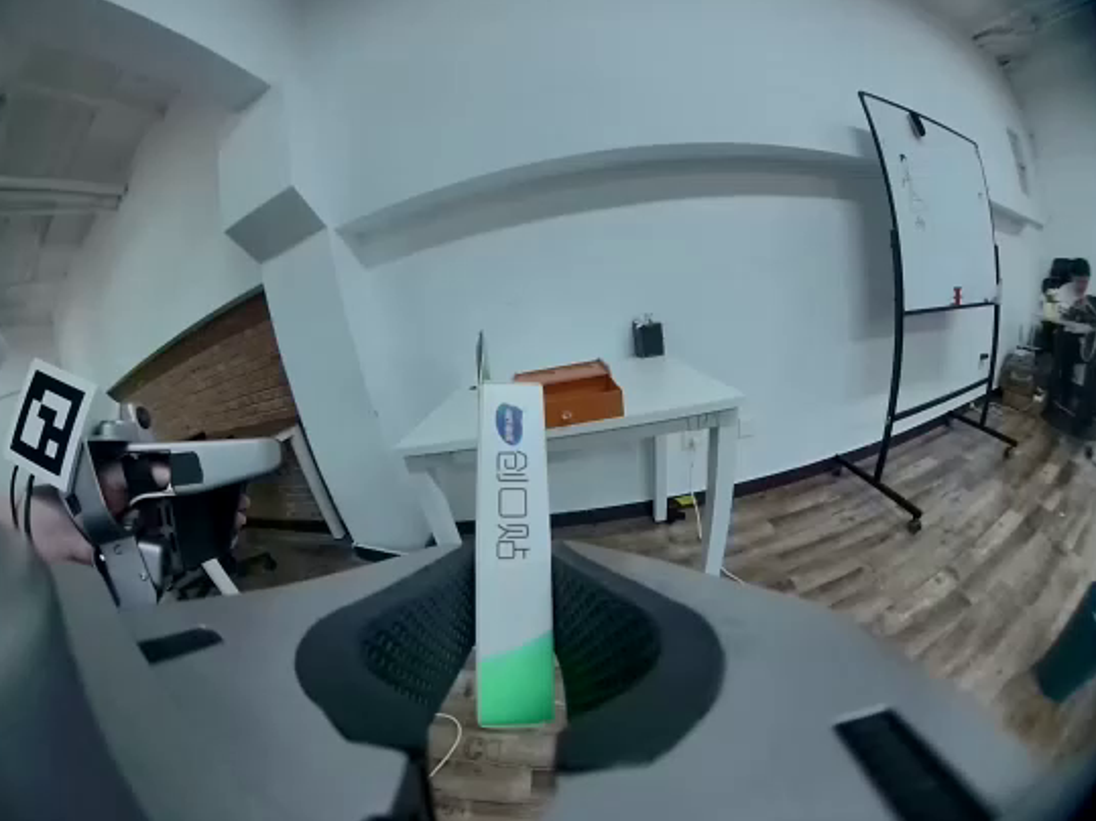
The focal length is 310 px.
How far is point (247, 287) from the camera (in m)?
1.296
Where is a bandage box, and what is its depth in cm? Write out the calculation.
Location: (511, 547)
Opposite edges: (476, 545), (550, 545)
Span in the image = 550 - 476 = 74 px
Physical span ~ 2.4 cm
Depth = focal length * physical span / span in the image = 310 * 2.4 / 74 = 10.1 cm
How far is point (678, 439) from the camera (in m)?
1.324
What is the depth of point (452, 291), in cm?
129.7
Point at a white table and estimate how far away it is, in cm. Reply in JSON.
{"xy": [670, 413], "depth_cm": 65.7}
